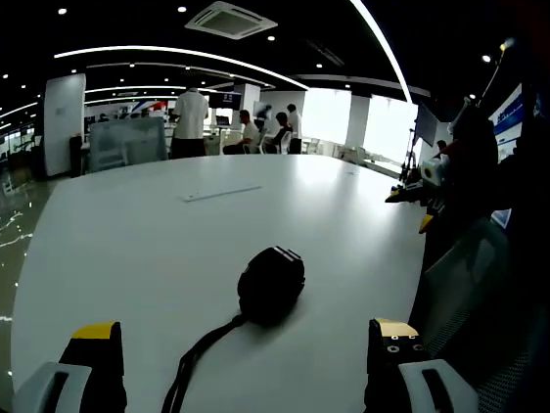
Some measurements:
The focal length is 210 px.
From where the camera stands, is point x=171, y=268 or point x=393, y=123 closer? Tell me briefly.
Point x=171, y=268 is the nearer one.
What is the depth value of the tape measure located at x=272, y=284 (inches)? Tell me briefly.
8.7 in.
Tell me if point x=149, y=191 is farther away than point x=162, y=350.
Yes.
Which of point x=376, y=327 and point x=334, y=213 is at the front, depth-wise? Tell me briefly.
Point x=376, y=327 is the nearer one.
Give the depth of point x=325, y=211 relative to the camera. [inches] Tell me briefly.
23.7 in or so.
